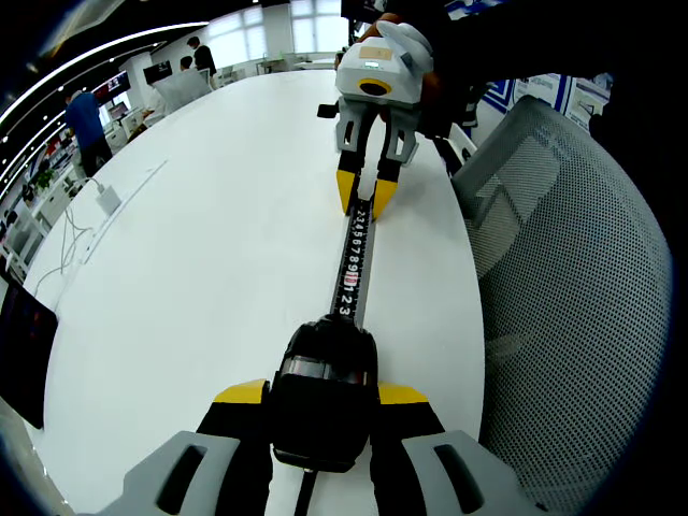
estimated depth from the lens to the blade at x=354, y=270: 20.6 centimeters
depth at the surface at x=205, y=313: 18.4 centimeters
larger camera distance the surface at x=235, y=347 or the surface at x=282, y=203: the surface at x=282, y=203
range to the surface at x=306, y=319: 18.1 centimeters
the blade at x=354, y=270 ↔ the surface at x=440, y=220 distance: 12.7 centimeters
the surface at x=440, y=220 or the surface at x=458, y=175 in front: the surface at x=440, y=220
